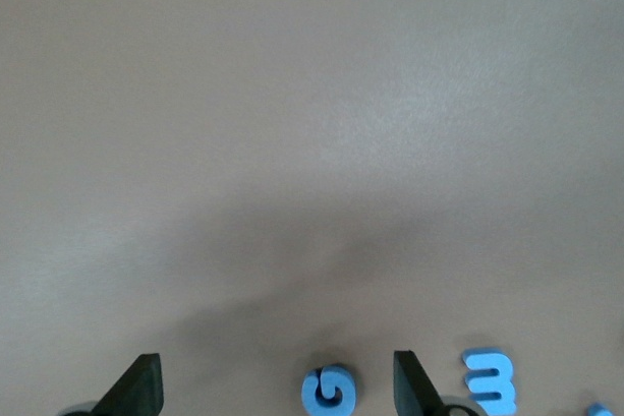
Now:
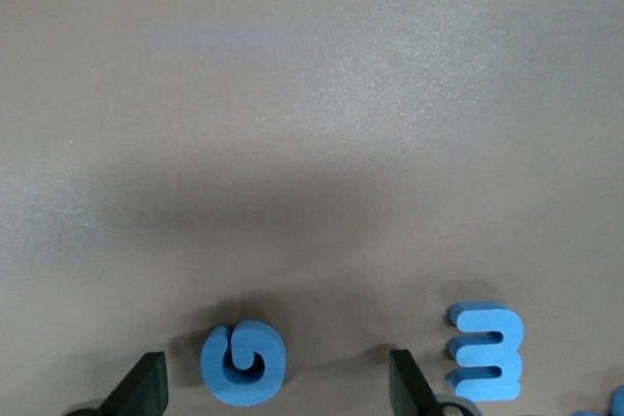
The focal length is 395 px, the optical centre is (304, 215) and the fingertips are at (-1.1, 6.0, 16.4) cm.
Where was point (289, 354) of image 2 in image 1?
[358, 387]
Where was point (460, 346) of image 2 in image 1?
[471, 378]
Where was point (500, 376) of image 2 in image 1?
[500, 399]
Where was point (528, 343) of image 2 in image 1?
[518, 376]
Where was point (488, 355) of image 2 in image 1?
[490, 384]
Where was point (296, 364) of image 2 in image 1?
[364, 393]
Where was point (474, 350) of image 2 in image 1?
[480, 381]
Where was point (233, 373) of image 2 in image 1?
[322, 401]
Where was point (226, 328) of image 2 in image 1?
[316, 371]
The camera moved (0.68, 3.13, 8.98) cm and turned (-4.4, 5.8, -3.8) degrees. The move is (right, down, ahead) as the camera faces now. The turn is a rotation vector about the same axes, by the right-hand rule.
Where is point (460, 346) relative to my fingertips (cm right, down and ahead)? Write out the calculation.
In image 1: (471, 378)
Lens distortion: small
Corrected for the turn = (471, 378) rotated by (4.4, -5.8, 3.8) degrees = (412, 347)
Parallax in x = 412 - 460 = -48 px
Pixels from centre = 412 - 304 = 108 px
Depth = (focal length × move right - pixels from centre × move ahead) / parallax = (395 × 0.68 - 108 × 8.98) / (-48) = (268.6 - 969.84) / (-48) = -701.24 / (-48) = 14.6 cm
Right of the camera = (x - centre x) × depth / focal length = (460 - 304) × 14.6 / 395 = 5.8 cm
Down from the camera = (y - centre y) × depth / focal length = (346 - 215) × 14.6 / 395 = 4.8 cm
From the fingertips = (right, down, depth) - fingertips = (5.8, 4.8, 14.6) - (-1.1, 6.0, 16.4) = (6.9, -1.2, -1.8) cm
Would closing now pinch that exact spot? no
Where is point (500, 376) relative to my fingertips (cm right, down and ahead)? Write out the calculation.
In image 1: (500, 399)
Lens distortion: small
Corrected for the turn = (500, 399) rotated by (4.4, -5.8, 3.8) degrees = (437, 367)
Parallax in x = 437 - 500 = -63 px
Pixels from centre = 437 - 304 = 133 px
Depth = (focal length × move right - pixels from centre × move ahead) / parallax = (395 × 0.68 - 133 × 8.98) / (-63) = (268.6 - 1194.34) / (-63) = -925.74 / (-63) = 14.7 cm
Right of the camera ≈ 7.3 cm
Down from the camera ≈ 6.1 cm
From the fingertips = (right, down, depth) - fingertips = (7.3, 6.1, 14.7) - (-1.1, 6.0, 16.4) = (8.4, 0.1, -1.7) cm
Would closing now pinch that exact spot? no
